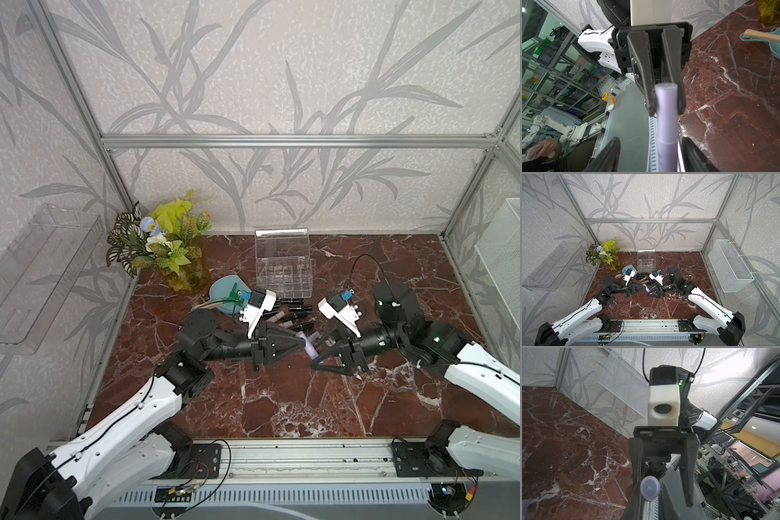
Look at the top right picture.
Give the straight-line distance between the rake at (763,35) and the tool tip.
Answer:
44.3 cm
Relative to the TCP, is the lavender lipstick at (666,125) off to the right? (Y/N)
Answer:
Y
